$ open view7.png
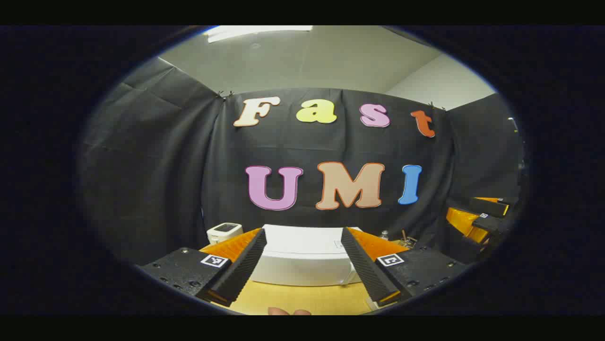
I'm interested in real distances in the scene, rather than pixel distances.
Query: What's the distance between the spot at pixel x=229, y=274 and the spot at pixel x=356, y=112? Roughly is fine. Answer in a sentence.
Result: From the spot at pixel x=229, y=274 to the spot at pixel x=356, y=112 it is 79 centimeters.
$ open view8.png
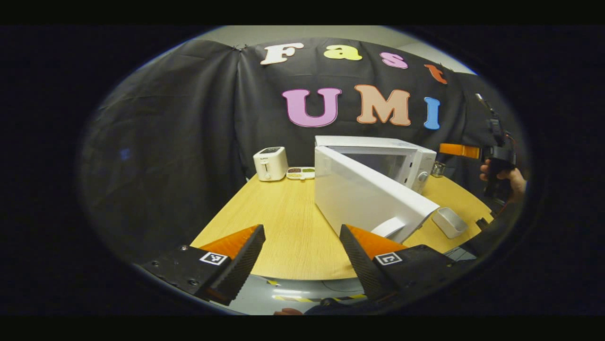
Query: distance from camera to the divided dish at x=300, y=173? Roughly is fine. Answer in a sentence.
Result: The divided dish at x=300, y=173 lies at roughly 79 centimeters from the camera.
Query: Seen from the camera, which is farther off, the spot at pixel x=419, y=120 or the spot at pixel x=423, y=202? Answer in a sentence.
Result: For the spot at pixel x=419, y=120 versus the spot at pixel x=423, y=202, the deeper object is the spot at pixel x=419, y=120.
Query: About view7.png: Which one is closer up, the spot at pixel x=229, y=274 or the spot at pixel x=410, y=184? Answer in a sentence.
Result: Of the spot at pixel x=229, y=274 and the spot at pixel x=410, y=184, the camera is closer to the spot at pixel x=229, y=274.
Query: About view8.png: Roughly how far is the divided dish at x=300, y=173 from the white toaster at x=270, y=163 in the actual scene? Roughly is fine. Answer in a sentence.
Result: The vector from the divided dish at x=300, y=173 to the white toaster at x=270, y=163 has a length of 20 centimeters.
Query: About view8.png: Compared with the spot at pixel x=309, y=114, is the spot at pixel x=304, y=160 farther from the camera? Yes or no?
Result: yes
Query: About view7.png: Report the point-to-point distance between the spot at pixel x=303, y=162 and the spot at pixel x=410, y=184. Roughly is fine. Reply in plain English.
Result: Straight-line distance, the spot at pixel x=303, y=162 to the spot at pixel x=410, y=184: 56 centimeters.
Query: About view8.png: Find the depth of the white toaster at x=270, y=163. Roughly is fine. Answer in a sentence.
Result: Judging by eye, the white toaster at x=270, y=163 is 65 centimeters from the camera.
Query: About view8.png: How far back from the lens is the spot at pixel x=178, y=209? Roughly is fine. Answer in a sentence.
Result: The estimated depth of the spot at pixel x=178, y=209 from the camera is 47 centimeters.
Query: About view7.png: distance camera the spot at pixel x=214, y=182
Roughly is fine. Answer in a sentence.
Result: Looking through the camera, the spot at pixel x=214, y=182 is about 68 centimeters away.
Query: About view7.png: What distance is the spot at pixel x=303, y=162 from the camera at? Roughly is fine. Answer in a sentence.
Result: The spot at pixel x=303, y=162 lies at roughly 68 centimeters from the camera.
